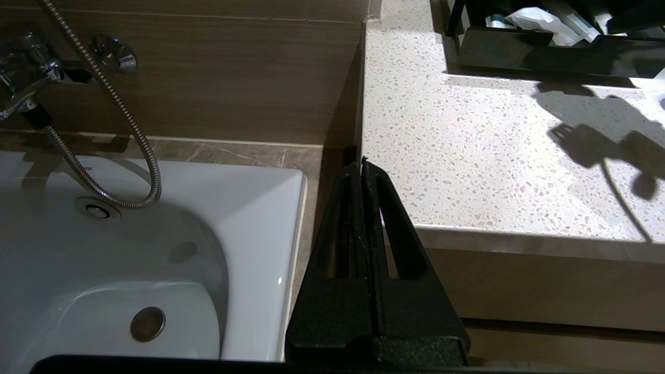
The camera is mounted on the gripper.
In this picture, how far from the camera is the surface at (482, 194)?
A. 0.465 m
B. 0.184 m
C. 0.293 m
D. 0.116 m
C
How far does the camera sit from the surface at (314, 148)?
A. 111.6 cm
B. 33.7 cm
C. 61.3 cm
C
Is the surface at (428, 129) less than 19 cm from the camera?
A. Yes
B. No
B
